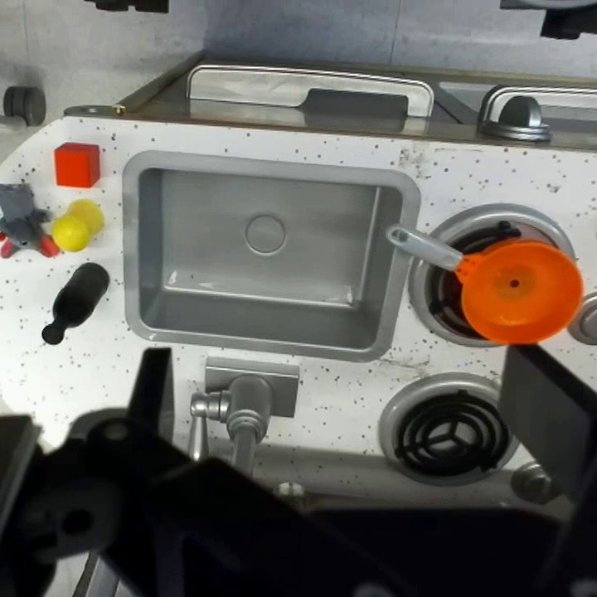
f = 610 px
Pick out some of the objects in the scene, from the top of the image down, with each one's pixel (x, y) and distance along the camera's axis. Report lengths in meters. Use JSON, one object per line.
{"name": "gray stove knob", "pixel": [521, 118], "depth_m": 0.504}
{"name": "red cube", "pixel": [76, 165], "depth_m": 0.491}
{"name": "yellow toy cup", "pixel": [83, 219], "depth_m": 0.513}
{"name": "gray sink", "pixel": [288, 258], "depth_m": 0.611}
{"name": "black coil stove burner", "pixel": [443, 286], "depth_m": 0.519}
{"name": "black bottle", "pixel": [79, 298], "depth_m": 0.505}
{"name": "silver faucet", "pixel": [245, 405], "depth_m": 0.541}
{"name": "black coil stove burner", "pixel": [458, 433], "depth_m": 0.590}

